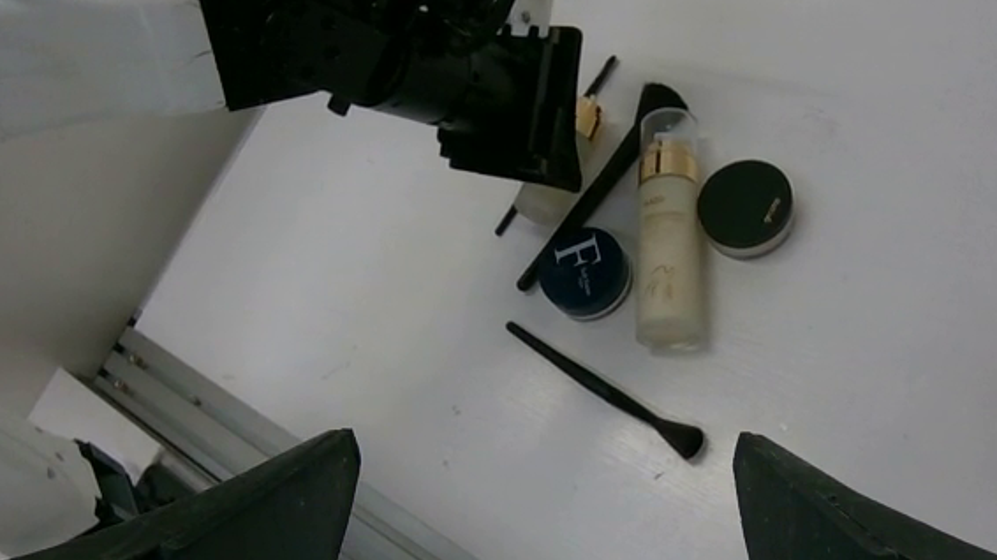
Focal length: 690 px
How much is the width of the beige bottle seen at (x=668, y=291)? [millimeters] roughly 39 mm
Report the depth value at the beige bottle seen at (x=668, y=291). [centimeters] Depth: 44.4 cm.
